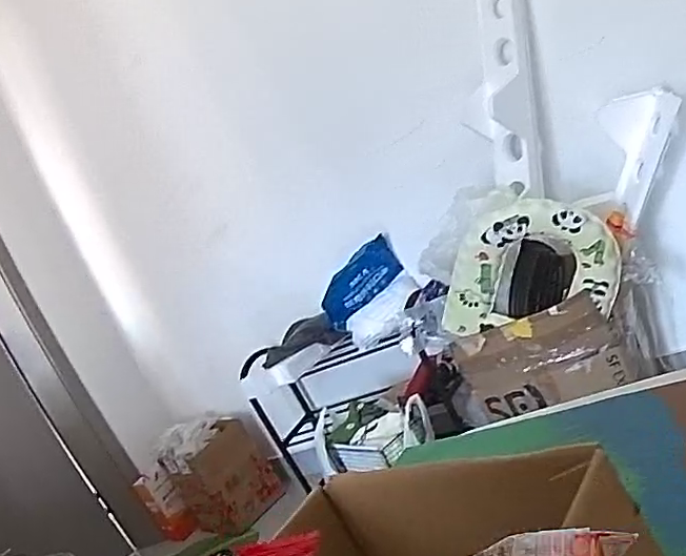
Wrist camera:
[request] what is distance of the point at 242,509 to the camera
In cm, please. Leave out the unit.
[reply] 253.6
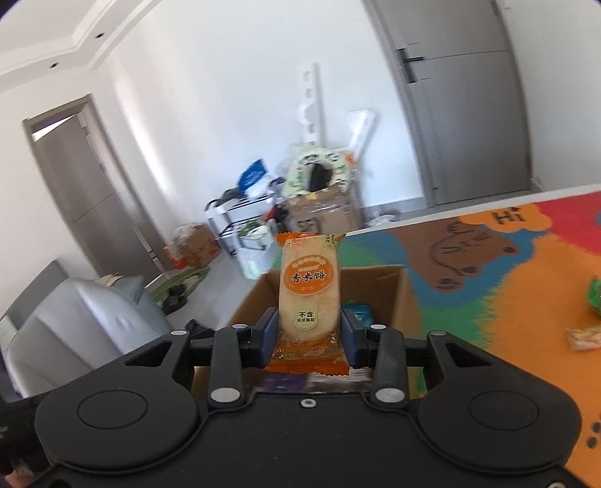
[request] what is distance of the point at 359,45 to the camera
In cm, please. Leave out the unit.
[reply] 136.1
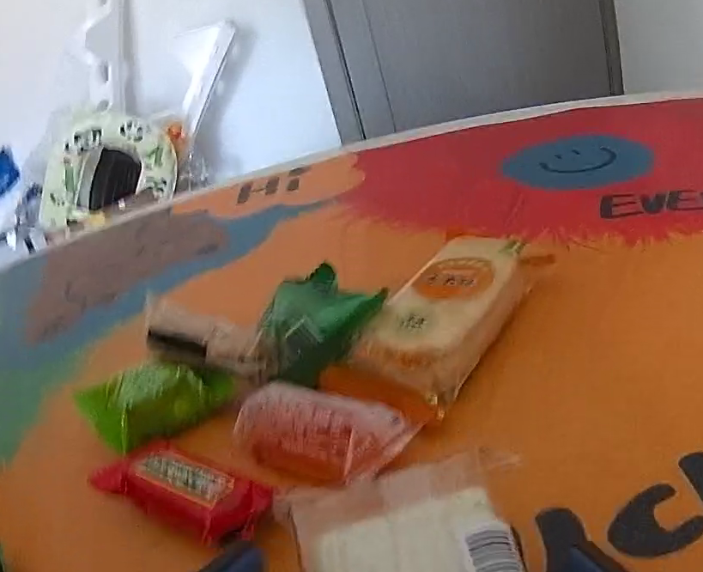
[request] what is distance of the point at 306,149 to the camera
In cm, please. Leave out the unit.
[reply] 191.8
